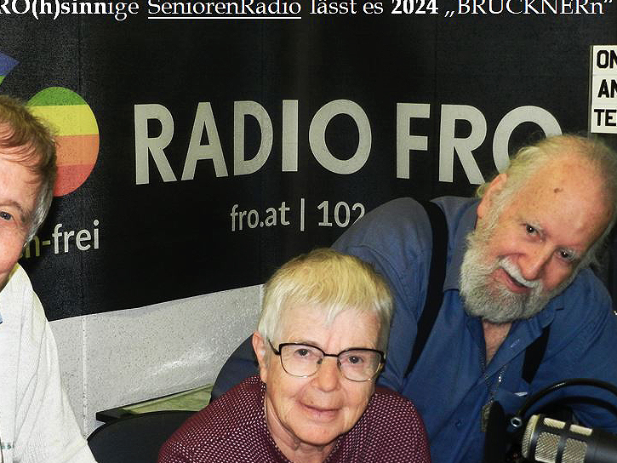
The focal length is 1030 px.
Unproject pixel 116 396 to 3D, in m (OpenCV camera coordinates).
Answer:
(-0.73, 0.62, 3.87)

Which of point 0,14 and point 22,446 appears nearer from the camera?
point 22,446

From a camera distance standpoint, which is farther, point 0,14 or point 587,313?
point 0,14

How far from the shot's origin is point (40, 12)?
343 cm

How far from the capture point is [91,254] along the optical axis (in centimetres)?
368

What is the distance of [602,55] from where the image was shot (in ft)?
10.9

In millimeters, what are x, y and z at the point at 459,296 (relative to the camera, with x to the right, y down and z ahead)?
(314, 136, 2169)

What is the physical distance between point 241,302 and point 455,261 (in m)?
2.25

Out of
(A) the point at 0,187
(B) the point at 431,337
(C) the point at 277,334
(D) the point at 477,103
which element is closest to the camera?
(A) the point at 0,187

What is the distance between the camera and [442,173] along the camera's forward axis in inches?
158

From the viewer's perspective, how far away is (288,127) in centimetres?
438

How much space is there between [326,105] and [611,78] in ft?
4.32

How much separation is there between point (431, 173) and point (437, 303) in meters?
1.92

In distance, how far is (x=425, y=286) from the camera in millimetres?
2177

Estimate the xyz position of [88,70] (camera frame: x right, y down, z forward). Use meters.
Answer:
(-0.77, -0.56, 3.59)

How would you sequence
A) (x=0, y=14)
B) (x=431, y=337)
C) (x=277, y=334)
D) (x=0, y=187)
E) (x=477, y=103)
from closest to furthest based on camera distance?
(x=0, y=187), (x=277, y=334), (x=431, y=337), (x=0, y=14), (x=477, y=103)

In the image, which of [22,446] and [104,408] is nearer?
[22,446]

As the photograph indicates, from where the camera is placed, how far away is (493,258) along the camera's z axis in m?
2.11

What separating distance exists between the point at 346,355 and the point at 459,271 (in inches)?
17.0

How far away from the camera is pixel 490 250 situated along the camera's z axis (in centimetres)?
212

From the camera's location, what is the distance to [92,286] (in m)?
3.70

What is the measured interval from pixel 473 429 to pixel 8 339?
1028mm

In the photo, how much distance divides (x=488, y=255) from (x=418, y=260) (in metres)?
0.14
